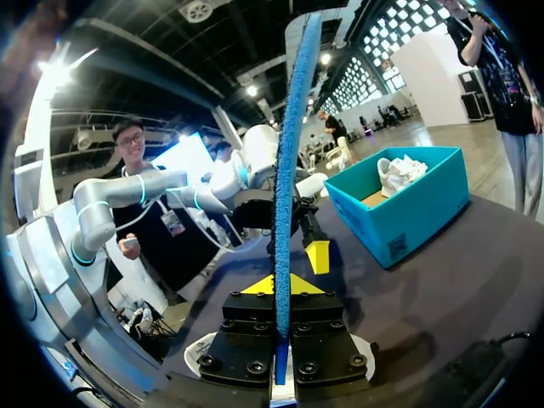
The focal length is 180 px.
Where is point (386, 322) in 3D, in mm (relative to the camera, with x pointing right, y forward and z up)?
(159, 204, -177)

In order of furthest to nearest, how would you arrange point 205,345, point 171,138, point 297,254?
point 171,138
point 297,254
point 205,345

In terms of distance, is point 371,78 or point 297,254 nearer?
point 297,254

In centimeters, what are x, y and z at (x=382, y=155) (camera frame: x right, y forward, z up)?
(36.6, 57.7, 20.2)

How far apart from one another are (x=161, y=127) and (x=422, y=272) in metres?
7.047

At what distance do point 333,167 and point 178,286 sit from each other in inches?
101.81

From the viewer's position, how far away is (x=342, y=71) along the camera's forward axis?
5781 mm

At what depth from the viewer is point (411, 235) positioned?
11.03 inches

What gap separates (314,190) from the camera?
1.634 meters

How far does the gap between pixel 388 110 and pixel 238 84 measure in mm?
5746

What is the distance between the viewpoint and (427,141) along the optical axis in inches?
113.65

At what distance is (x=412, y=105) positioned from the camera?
4.375 m

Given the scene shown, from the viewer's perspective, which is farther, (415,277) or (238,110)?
(238,110)

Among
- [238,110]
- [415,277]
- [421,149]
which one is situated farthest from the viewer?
[238,110]

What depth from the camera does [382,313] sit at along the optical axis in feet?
0.733

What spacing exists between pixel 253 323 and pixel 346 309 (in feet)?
0.908

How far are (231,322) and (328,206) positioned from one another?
0.753 m

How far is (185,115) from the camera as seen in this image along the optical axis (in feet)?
16.734

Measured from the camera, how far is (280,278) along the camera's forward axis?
73 mm

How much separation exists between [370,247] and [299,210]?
22.0 cm

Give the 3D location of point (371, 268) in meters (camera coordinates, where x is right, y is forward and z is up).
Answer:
(0.184, 0.334, -0.126)

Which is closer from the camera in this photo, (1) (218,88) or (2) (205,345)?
(2) (205,345)

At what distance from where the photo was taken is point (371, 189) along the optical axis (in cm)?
62.2
